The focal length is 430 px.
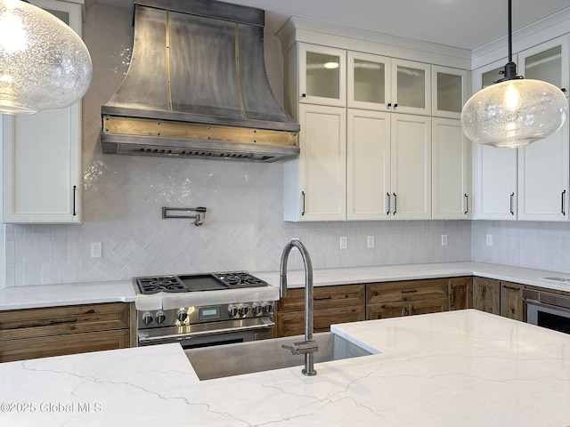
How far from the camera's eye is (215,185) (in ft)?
10.9

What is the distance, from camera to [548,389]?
117 centimetres

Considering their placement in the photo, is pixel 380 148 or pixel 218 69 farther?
pixel 380 148

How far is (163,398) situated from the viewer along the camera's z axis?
109 centimetres

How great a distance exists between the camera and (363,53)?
3439 mm

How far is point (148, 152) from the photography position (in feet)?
9.57

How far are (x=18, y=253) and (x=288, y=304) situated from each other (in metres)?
1.80

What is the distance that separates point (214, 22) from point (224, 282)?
70.8 inches

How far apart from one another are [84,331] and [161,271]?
80cm

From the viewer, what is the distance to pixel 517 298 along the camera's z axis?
10.2 ft

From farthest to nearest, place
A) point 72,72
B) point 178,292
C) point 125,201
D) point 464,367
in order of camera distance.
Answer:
point 125,201
point 178,292
point 464,367
point 72,72

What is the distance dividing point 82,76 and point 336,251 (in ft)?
9.49

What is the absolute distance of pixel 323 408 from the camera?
1.05m

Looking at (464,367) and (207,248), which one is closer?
(464,367)

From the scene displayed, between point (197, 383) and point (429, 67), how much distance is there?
3.39 meters

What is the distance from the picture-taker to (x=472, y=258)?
4270 mm

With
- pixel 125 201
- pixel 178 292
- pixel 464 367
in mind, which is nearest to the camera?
pixel 464 367

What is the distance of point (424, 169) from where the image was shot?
3.70 m

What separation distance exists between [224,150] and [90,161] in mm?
966

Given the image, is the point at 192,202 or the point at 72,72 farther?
the point at 192,202

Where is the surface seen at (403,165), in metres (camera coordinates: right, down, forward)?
(1.00, -0.41, 3.62)

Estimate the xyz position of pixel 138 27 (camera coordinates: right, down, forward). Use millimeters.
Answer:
(-954, -1215, 2787)

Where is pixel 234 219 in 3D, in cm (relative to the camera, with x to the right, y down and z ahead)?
(-40, 5, 337)
